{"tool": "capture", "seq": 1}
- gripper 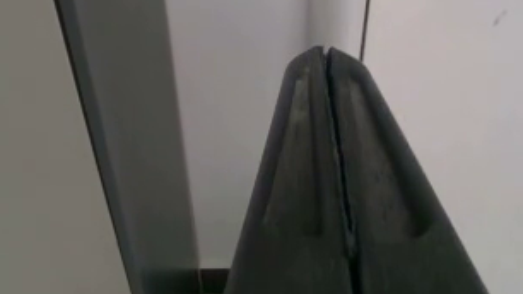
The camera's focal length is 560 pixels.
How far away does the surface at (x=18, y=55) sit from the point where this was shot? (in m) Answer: ~0.344 m.
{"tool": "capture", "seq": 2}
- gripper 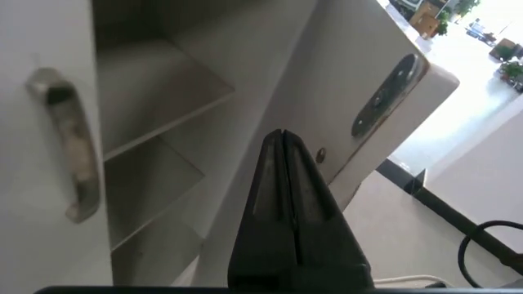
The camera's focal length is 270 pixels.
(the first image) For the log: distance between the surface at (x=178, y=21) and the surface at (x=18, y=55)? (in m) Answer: ~0.312 m.
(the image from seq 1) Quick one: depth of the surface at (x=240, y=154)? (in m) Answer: ~0.783 m.
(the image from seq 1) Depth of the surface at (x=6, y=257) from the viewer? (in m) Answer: ~0.495 m.
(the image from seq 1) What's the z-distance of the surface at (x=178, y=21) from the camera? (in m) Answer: ~0.639 m.
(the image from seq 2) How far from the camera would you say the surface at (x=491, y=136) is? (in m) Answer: ~1.034 m.
